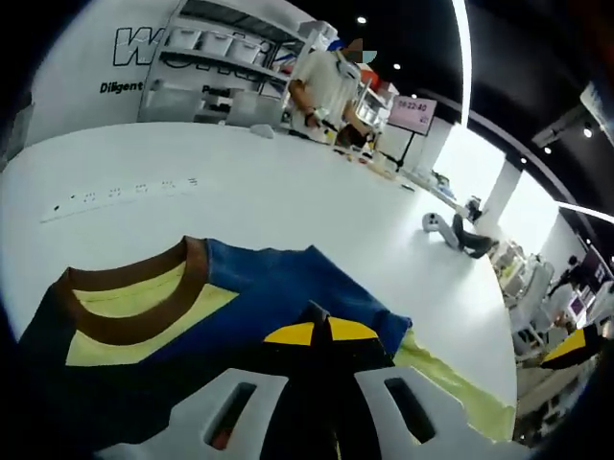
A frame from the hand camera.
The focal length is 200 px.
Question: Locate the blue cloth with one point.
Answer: <278, 287>

